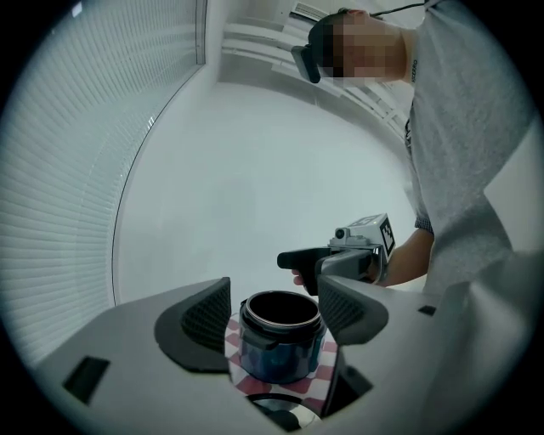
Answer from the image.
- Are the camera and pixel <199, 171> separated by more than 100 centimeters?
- No.
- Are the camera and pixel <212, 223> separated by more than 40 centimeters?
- Yes.
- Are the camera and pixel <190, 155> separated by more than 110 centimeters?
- No.
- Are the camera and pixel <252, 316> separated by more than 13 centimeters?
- Yes.
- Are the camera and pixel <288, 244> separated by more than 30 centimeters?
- Yes.
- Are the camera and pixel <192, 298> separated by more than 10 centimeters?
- No.
